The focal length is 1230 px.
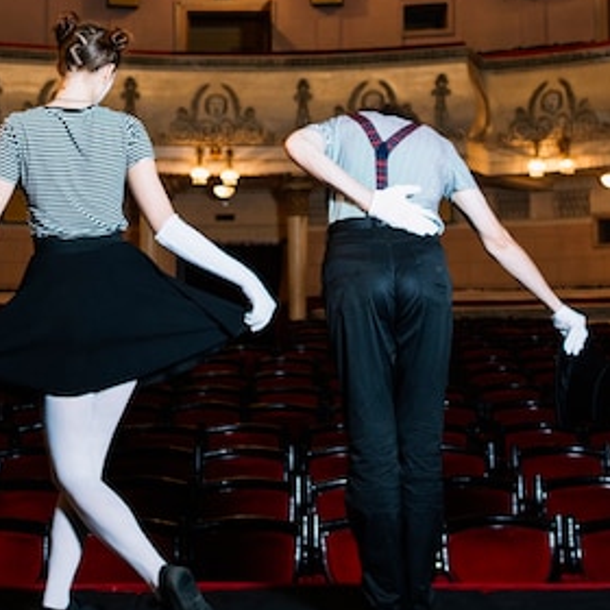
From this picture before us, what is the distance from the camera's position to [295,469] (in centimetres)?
700

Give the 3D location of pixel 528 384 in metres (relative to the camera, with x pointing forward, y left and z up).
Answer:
(11.59, -2.03, -0.71)

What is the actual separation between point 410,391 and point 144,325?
0.76 m

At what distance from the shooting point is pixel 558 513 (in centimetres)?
604

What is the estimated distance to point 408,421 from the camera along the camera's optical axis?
342 cm

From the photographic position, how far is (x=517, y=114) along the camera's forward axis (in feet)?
63.4

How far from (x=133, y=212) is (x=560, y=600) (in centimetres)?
1838

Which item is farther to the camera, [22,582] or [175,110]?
[175,110]

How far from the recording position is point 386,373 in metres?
3.42

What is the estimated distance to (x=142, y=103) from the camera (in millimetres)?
19119

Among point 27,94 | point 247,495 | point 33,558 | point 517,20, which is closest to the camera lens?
point 33,558

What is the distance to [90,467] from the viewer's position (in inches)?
128

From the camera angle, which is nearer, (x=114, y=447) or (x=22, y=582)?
(x=22, y=582)

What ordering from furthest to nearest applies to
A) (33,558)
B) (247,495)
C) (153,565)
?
1. (247,495)
2. (33,558)
3. (153,565)

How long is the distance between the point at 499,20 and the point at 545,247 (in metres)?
4.33

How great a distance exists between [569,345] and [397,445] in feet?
2.03

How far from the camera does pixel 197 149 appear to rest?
19.1 m

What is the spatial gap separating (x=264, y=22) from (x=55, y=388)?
2018 centimetres

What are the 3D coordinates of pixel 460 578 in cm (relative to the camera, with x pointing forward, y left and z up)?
(517, -62, -109)

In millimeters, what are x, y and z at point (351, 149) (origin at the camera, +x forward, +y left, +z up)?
(3508, -134, 445)

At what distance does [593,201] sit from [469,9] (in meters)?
4.31

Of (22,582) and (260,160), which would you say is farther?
(260,160)

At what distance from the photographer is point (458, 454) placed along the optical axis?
708 cm
